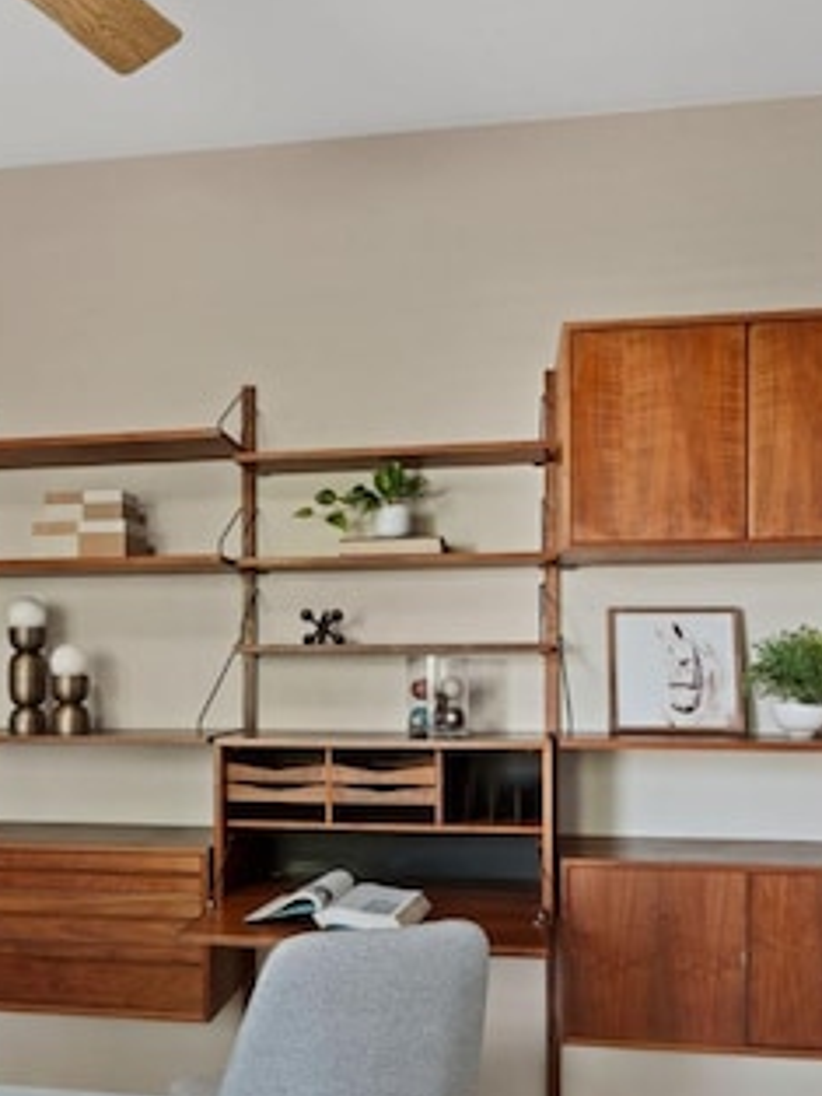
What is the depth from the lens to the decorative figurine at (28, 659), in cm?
295.9
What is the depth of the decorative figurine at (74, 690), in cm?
294.9
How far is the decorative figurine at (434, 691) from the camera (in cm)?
273.0
